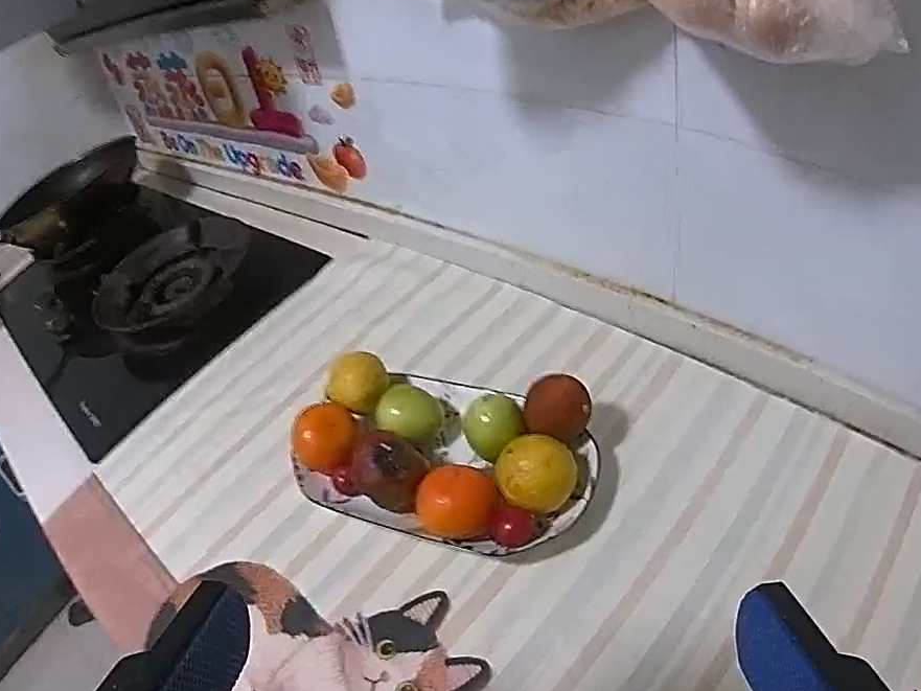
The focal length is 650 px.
What's the z-distance of the brown fruit at (555,409) from the camera? [mm]
about 506 mm

What's the distance between the brown fruit at (555,409) and the small orange at (456,503)? [mm]
about 107 mm

Along the viewing direction, how far away is the oval plate at (573,508)? [mm]
about 499 mm

Wider than 100 mm? I mean the small orange at (456,503).
no

